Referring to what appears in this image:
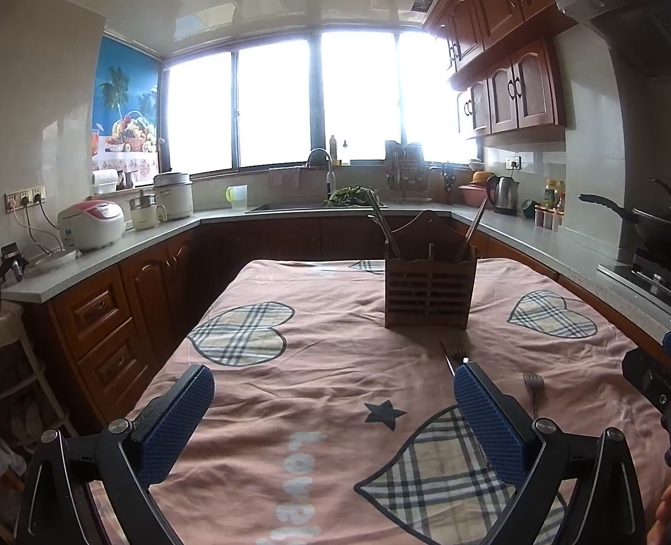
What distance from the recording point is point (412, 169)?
5.879 ft

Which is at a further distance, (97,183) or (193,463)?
(97,183)

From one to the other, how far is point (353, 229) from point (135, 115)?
1895mm

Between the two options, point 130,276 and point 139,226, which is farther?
point 139,226

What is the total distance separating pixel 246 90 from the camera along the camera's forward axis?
198.8 centimetres

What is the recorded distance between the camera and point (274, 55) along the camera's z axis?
6.180ft

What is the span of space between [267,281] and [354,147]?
5.778 ft

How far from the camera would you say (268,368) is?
0.361 meters

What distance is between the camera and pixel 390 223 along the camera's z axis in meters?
1.538

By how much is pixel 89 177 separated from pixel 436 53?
246.9cm

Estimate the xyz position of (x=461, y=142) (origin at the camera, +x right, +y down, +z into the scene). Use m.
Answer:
(0.949, -0.979, 1.902)

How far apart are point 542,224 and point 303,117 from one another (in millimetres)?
1827

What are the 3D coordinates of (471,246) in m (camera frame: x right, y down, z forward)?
(0.218, -0.043, 0.432)

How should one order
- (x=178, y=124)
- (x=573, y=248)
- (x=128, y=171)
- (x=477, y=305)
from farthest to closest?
(x=178, y=124) > (x=128, y=171) > (x=573, y=248) > (x=477, y=305)

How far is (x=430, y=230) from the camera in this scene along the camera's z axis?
0.474 meters

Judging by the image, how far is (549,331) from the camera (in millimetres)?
409

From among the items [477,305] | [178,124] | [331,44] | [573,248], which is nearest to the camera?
[477,305]

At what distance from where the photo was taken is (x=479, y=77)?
1.343 m

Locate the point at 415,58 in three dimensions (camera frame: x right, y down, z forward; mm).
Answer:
(662, -1757, 1860)

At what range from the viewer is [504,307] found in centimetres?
51.3

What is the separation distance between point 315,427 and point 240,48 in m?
2.656

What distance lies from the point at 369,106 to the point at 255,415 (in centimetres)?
229.0

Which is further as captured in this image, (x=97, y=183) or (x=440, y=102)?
(x=440, y=102)
